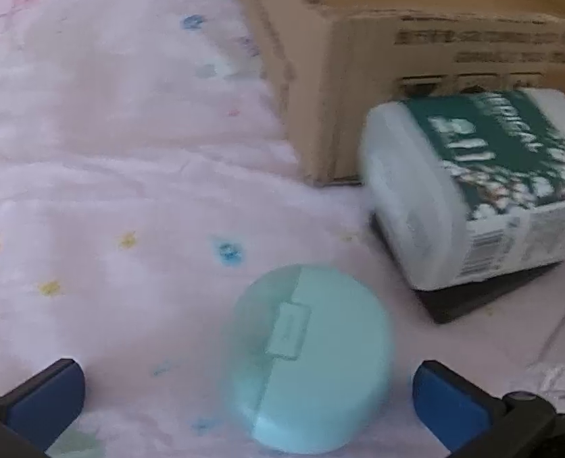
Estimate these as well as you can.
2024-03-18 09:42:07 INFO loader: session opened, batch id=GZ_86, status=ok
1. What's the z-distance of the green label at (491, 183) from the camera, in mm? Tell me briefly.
137 millimetres.
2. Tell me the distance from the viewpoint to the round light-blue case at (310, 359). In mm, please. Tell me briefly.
The camera is 131 millimetres from the round light-blue case at (310, 359).
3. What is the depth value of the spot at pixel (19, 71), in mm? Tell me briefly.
I'd estimate 245 millimetres.
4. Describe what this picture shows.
A gripper's two blue-padded fingers reach toward a round turquoise case on a pale patterned cloth, with a cardboard box and a labelled plastic container nearby.
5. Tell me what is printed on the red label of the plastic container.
The label is green; it says "MEDICAL".
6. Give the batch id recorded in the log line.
GZ_86
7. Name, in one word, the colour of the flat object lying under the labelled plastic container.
Black
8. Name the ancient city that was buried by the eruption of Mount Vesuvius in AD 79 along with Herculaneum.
Pompeii
